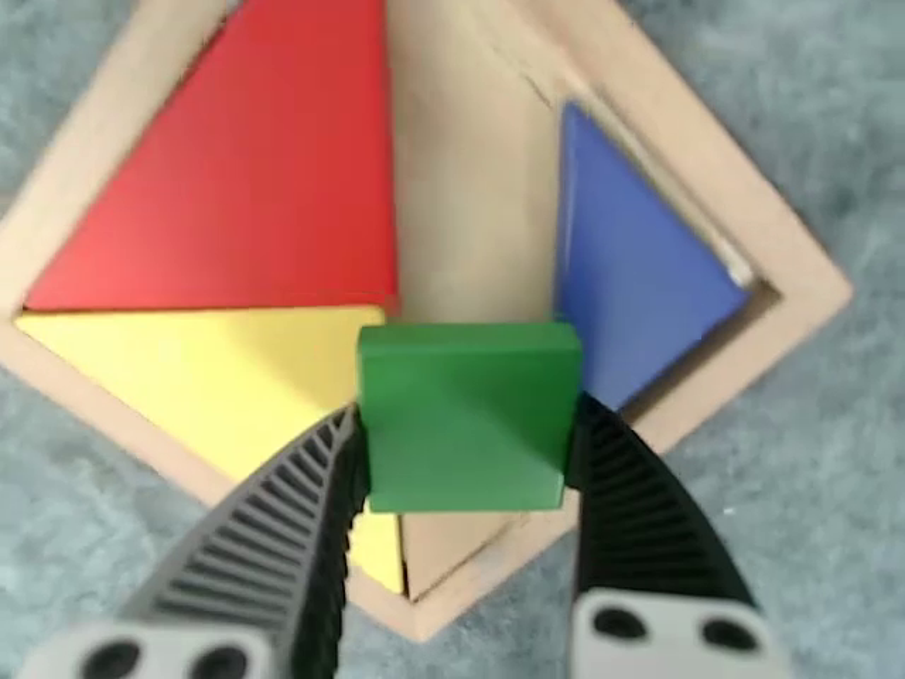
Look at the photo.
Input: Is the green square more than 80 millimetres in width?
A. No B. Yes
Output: A
